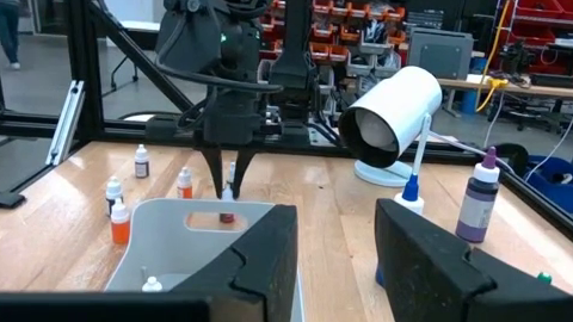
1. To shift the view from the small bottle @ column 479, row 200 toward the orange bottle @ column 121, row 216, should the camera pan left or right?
Left.
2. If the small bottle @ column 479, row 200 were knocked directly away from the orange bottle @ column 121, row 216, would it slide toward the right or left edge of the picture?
Right.
